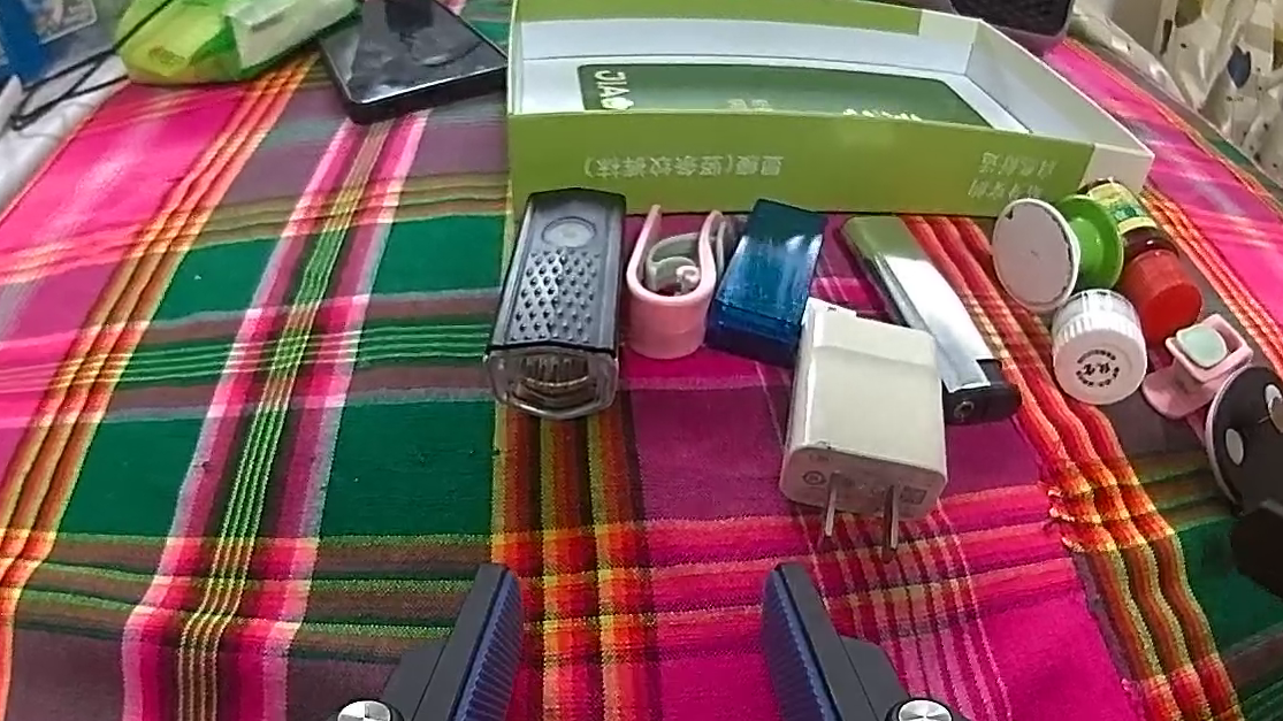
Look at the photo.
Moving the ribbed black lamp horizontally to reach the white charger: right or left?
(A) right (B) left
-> (A)
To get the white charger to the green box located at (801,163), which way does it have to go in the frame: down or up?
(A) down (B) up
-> (B)
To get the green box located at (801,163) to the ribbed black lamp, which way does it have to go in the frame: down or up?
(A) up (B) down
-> (B)
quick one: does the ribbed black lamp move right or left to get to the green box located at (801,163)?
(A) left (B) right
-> (B)
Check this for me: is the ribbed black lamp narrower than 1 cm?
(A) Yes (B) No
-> (B)
